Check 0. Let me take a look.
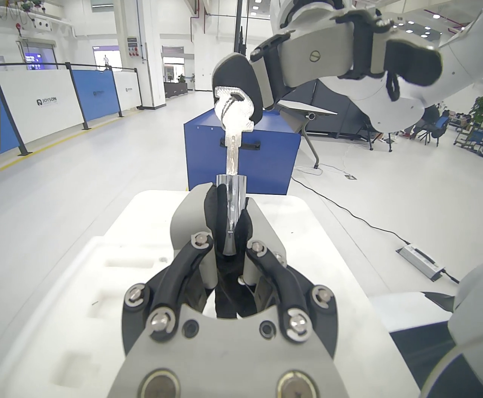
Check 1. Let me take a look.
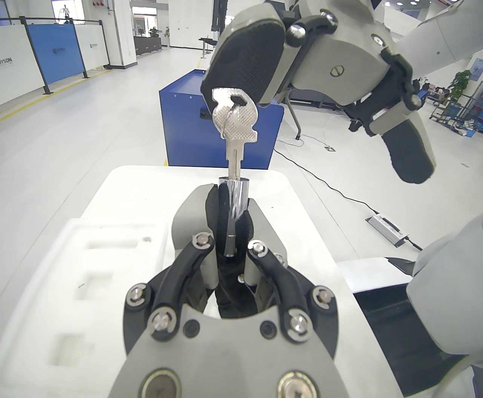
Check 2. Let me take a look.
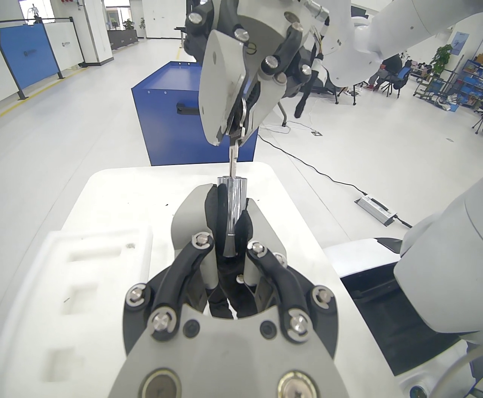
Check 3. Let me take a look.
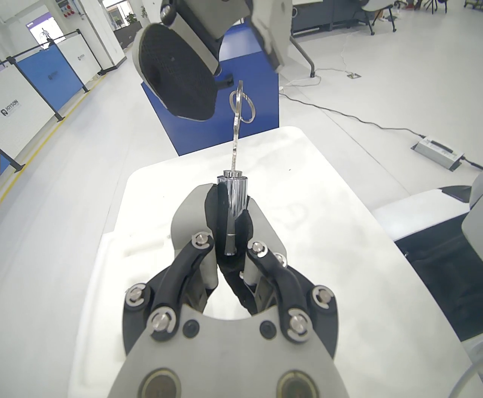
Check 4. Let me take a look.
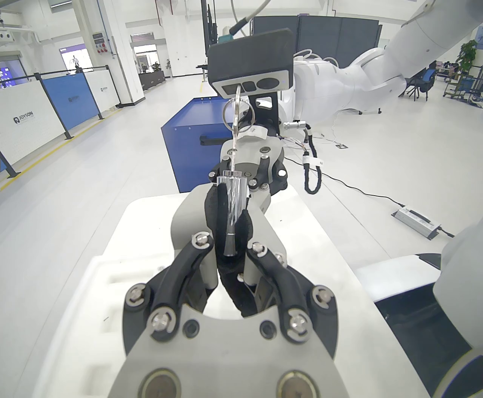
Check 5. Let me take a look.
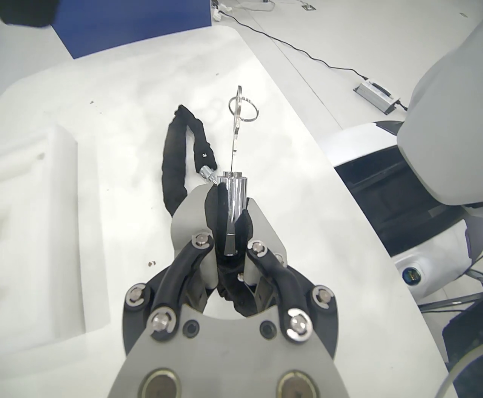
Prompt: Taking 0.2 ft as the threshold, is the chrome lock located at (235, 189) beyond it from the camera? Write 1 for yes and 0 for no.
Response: 1

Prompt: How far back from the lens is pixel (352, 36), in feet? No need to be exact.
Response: roughly 5 ft

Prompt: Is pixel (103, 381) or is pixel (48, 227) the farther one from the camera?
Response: pixel (48, 227)

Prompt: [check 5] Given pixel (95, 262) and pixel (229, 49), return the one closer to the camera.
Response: pixel (95, 262)

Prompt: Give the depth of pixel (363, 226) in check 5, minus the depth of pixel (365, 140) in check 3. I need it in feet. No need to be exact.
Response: -4 ft

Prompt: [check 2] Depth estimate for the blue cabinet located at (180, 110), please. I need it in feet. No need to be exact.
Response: roughly 2 ft

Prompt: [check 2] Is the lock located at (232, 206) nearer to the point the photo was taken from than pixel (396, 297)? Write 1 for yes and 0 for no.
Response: 1

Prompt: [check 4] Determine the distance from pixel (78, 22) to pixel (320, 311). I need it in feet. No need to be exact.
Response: roughly 21 ft

